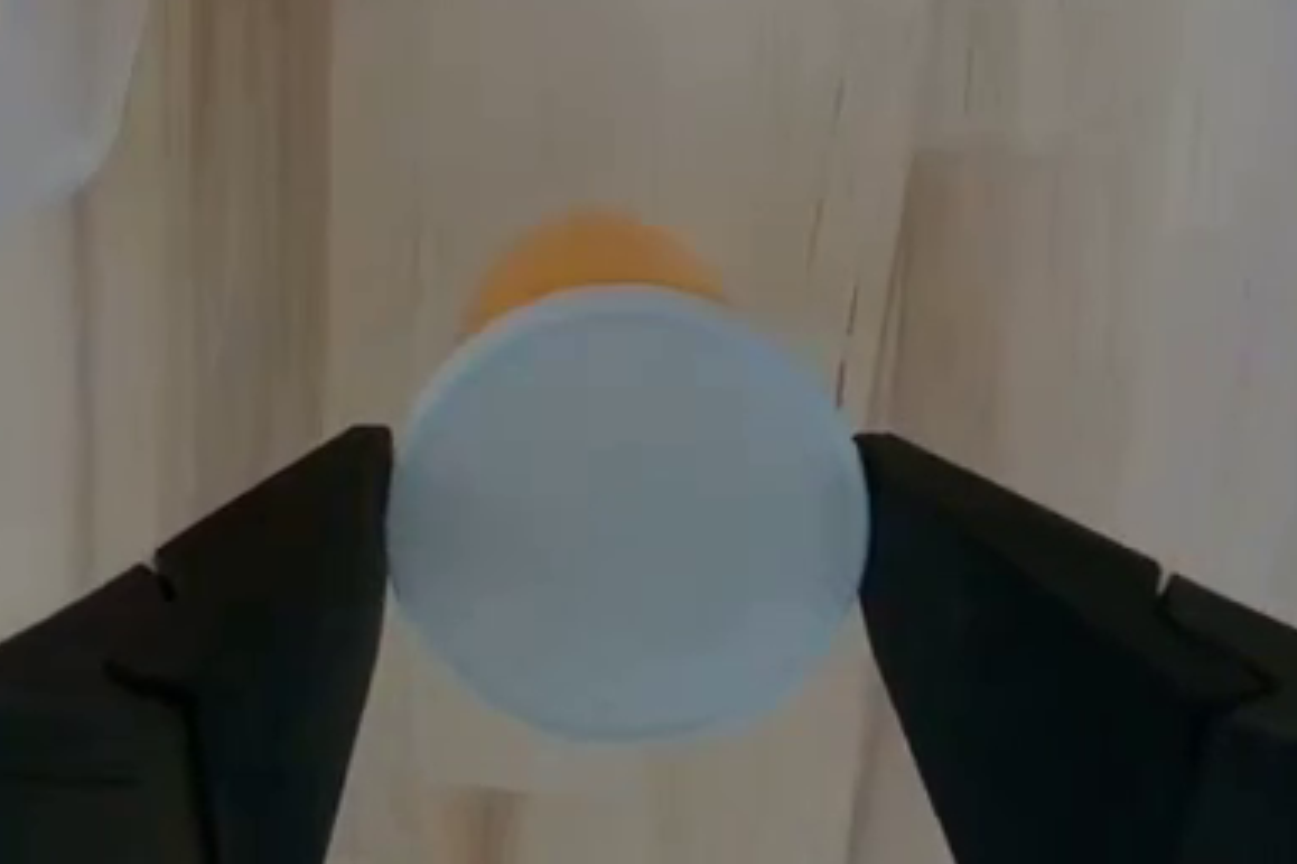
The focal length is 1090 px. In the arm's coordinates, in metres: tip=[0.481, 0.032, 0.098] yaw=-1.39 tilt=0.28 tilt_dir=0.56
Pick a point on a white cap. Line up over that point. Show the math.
White cap: at (626, 512)
Going straight down, the gripper lands at: (643, 493)
Offset right in the image ≈ -0.001 m
Offset up in the image ≈ 0.000 m
Image right, in the arm's axes = (cos(yaw), sin(yaw)) = (cos(-1.39), sin(-1.39)) = (0.180, -0.984)
Image up, in the arm's axes = (-sin(yaw), cos(yaw)) = (0.984, 0.180)
Move = offset right * image right + offset up * image up = -0.001 * (0.180, -0.984) + 0.000 * (0.984, 0.180) = (0.000, 0.001) m
Target = tip + move = (0.481, 0.032) + (0.000, 0.001) = (0.481, 0.033) m
Distance to move = sqrt(0.000^2 + 0.001^2) = 0.001 m
Lined up already (within 0.02 m)? 0.001 < 0.02, so yes
